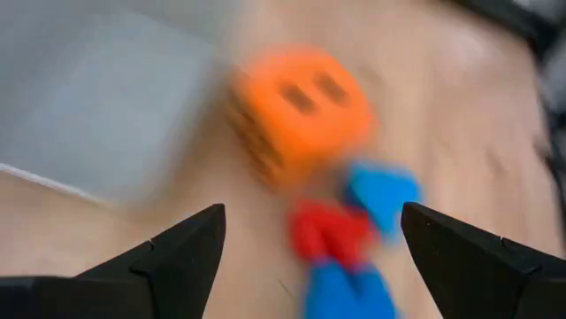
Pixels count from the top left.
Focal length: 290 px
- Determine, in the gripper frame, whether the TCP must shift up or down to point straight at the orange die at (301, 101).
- Up.
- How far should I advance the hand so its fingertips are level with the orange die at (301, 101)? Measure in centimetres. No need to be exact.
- About 10 centimetres.
